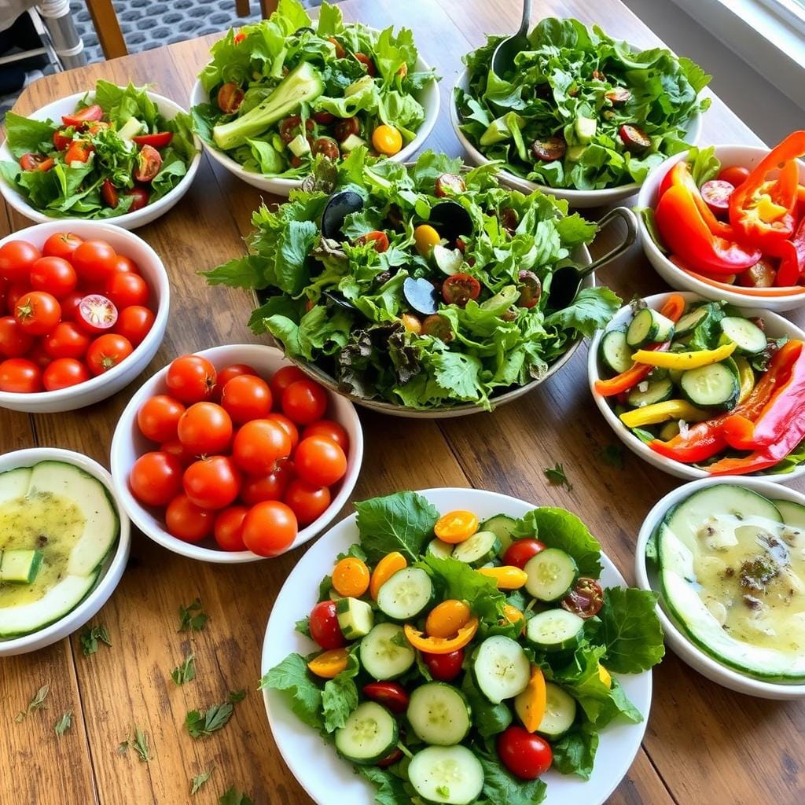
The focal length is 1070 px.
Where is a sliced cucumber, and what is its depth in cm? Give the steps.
Position in the image: (367, 734)
Edges: (344, 757), (391, 713)
Apparent size = √((391 − 344)² + (757 − 713)²) = 64 px
Actual size ≈ 3.9 cm
Distance = focal length × actual size ÷ apparent size = 1070 × 3.9 ÷ 64 = 65.2 cm
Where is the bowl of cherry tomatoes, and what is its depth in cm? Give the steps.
Position in the image: (234, 455)
Edges: (111, 464), (362, 445)
Apparent size = √((362 − 111)² + (464 − 445)²) = 252 px
Actual size ≈ 18.1 cm
Distance = focal length × actual size ÷ apparent size = 1070 × 18.1 ÷ 252 = 76.9 cm
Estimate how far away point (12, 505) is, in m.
0.776
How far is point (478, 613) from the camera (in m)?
0.693
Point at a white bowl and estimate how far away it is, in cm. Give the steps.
Position in the image: (294, 183)
Edges: (214, 159), (436, 113)
Apparent size = √((436 − 214)² + (159 − 113)²) = 227 px
Actual size ≈ 20.3 cm
Distance = focal length × actual size ÷ apparent size = 1070 × 20.3 ÷ 227 = 95.7 cm
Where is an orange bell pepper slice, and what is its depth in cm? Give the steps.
Position in the image: (441, 641)
Edges: (408, 641), (474, 635)
Apparent size = √((474 − 408)² + (641 − 635)²) = 66 px
Actual size ≈ 4.2 cm
Distance = focal length × actual size ÷ apparent size = 1070 × 4.2 ÷ 66 = 68.1 cm
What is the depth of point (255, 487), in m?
0.768
